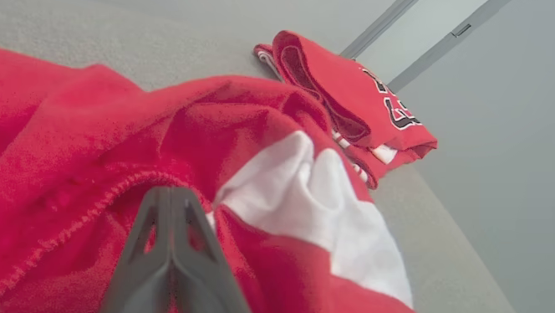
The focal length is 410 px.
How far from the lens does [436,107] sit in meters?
1.011

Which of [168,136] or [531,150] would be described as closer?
[168,136]

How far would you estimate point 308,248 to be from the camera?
11.9 cm

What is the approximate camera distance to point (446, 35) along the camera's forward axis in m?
1.002

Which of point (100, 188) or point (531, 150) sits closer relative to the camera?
point (100, 188)

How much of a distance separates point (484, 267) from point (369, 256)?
15.61 inches

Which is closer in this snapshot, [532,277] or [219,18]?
[219,18]

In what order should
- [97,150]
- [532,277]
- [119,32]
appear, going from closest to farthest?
[97,150] < [119,32] < [532,277]

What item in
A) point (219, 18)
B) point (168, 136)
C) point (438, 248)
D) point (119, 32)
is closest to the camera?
point (168, 136)

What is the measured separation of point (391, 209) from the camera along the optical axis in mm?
386

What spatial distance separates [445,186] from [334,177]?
92.7 cm

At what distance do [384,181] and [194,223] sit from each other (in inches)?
13.58

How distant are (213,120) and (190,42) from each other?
0.233 metres

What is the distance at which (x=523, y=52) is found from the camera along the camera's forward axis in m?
0.916

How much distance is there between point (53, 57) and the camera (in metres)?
0.213

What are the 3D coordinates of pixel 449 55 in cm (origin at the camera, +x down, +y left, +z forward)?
(-21.7, -36.3, 99.9)

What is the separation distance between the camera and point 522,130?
0.911 m

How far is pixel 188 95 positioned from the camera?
12.6 cm

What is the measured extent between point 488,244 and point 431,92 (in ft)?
1.125

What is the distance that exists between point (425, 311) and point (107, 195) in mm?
273

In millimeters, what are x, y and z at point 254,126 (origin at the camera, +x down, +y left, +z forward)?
(-9, 7, 134)

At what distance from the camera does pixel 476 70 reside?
3.163 ft

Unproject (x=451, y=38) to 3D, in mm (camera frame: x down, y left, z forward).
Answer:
(-253, -367, 996)
